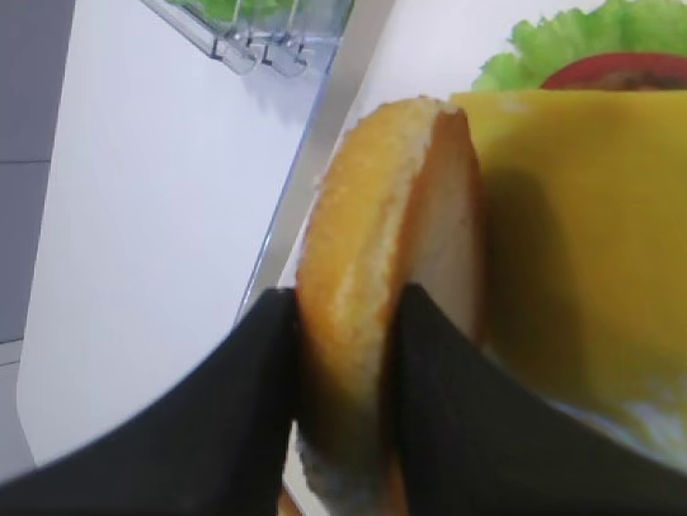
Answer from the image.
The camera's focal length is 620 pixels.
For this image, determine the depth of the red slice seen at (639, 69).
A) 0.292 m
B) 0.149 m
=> B)
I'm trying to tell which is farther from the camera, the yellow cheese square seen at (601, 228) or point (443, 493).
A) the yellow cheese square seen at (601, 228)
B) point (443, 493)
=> A)
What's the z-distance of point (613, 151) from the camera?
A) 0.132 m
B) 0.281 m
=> A)
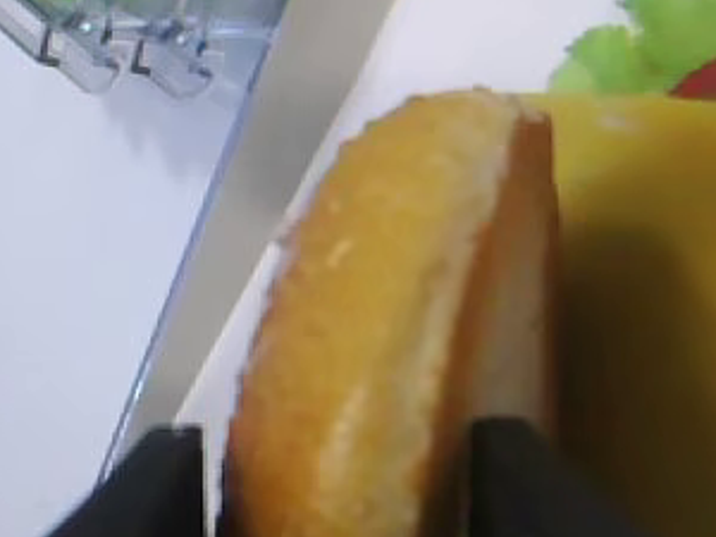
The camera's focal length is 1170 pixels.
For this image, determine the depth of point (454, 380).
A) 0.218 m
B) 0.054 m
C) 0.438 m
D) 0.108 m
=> D)
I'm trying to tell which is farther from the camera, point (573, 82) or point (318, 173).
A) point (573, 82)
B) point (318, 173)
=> B)
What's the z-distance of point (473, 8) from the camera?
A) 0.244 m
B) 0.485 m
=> A)
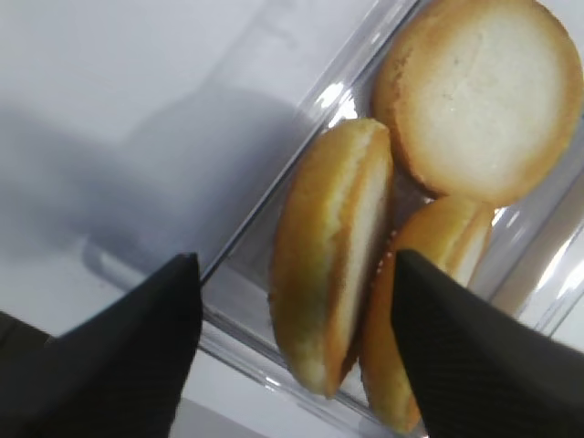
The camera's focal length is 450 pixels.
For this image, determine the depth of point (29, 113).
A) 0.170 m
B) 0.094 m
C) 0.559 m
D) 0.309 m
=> A)
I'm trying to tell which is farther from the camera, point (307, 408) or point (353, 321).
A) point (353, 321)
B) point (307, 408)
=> B)
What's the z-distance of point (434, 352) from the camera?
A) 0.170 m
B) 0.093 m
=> B)
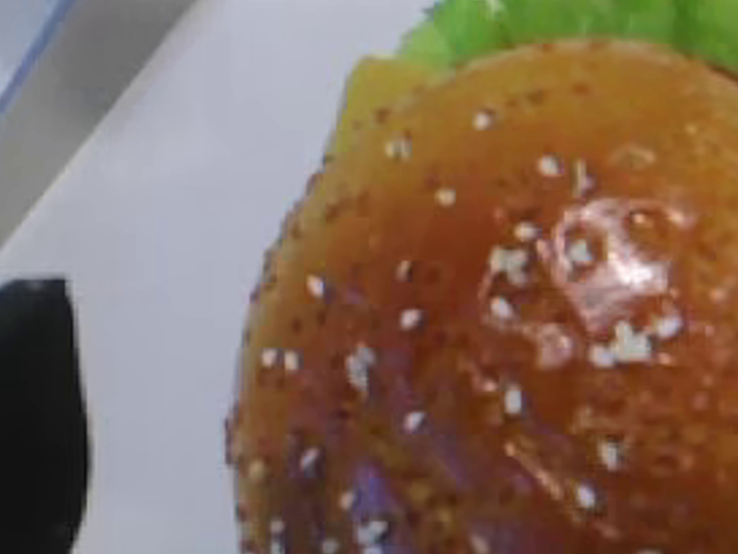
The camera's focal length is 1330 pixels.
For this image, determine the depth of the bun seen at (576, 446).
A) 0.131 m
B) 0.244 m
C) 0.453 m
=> A)
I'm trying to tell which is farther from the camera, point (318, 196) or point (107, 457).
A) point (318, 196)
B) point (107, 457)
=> B)
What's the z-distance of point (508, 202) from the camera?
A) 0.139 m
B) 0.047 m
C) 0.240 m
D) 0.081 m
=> A)
